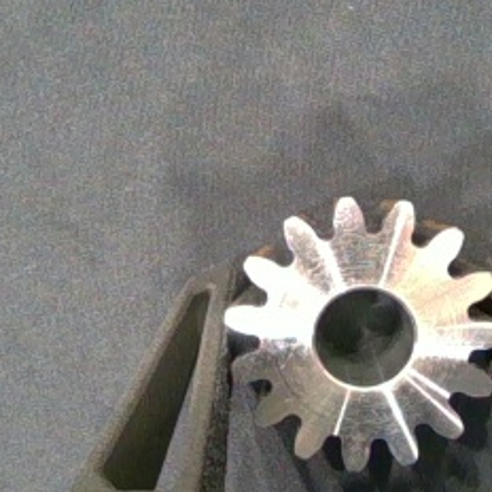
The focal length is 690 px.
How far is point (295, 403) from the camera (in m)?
0.108
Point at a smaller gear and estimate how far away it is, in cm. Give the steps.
Pixel: (363, 331)
Endpoints: (344, 197), (382, 441)
Apparent span = sqrt((382 - 344)**2 + (441 - 197)**2) = 247 px
Real span ~ 3.8 cm
Distance from the camera = focal length * real span / apparent span = 690 * 3.8 / 247 = 10.6 cm
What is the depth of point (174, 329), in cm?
10.3
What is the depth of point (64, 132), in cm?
12.4
